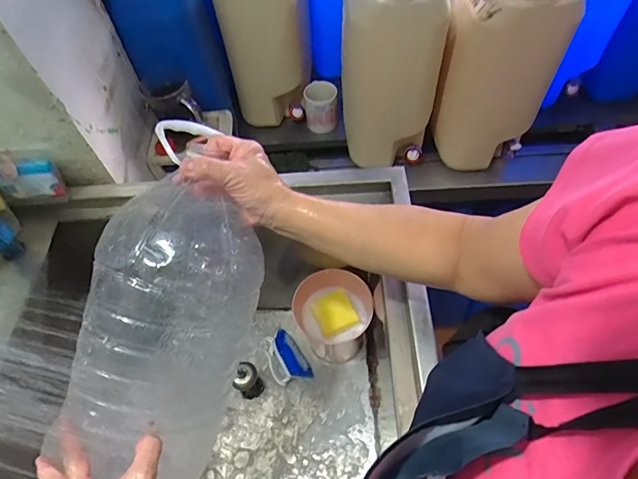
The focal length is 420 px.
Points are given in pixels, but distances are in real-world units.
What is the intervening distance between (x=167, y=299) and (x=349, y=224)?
0.195 meters

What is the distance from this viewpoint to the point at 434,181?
0.984 metres

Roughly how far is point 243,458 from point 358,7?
0.864 meters

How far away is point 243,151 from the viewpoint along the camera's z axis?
44.7 centimetres

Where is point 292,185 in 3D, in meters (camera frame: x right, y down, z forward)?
(-0.042, -0.084, 0.651)

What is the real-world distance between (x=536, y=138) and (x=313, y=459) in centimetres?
93.8

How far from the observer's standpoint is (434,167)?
1013mm

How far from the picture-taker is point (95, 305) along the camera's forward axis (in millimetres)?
400

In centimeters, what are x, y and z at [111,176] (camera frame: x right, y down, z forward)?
(-35.0, -10.5, 70.3)

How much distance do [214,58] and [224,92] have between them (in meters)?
0.079

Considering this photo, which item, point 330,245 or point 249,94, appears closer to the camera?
point 330,245

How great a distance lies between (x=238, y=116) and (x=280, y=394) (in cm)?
68.2

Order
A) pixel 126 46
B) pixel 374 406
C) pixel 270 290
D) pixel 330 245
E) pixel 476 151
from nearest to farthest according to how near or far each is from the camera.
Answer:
1. pixel 330 245
2. pixel 126 46
3. pixel 374 406
4. pixel 270 290
5. pixel 476 151

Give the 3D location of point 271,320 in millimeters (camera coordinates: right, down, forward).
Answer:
(-113, 192, 996)

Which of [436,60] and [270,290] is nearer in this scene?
[436,60]

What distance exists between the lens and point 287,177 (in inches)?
25.50

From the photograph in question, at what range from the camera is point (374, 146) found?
101.7 cm

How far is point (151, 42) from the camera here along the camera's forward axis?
31.04 inches

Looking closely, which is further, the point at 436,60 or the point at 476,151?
the point at 476,151

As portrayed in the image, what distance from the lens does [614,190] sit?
23.6 centimetres

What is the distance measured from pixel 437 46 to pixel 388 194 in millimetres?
325

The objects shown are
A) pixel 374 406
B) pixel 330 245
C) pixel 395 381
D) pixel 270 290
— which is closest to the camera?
pixel 330 245

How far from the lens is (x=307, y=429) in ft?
2.837
